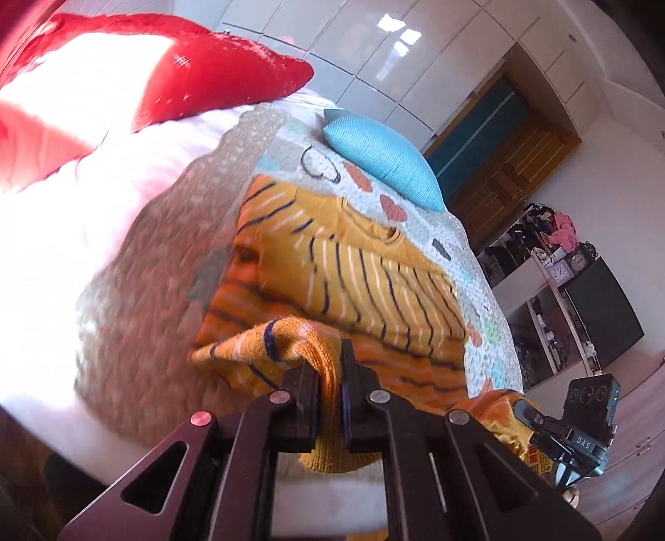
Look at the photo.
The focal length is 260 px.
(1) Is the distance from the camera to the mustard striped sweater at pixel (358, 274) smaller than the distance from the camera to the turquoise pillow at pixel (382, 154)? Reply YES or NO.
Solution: YES
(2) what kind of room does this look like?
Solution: it looks like a bedroom.
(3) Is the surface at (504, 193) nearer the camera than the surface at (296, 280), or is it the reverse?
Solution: the surface at (296, 280)
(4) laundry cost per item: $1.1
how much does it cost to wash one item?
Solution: it costs $1.1 per item.
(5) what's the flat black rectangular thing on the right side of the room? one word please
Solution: tv
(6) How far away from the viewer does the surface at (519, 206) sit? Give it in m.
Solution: 2.055 m
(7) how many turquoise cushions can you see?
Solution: just one
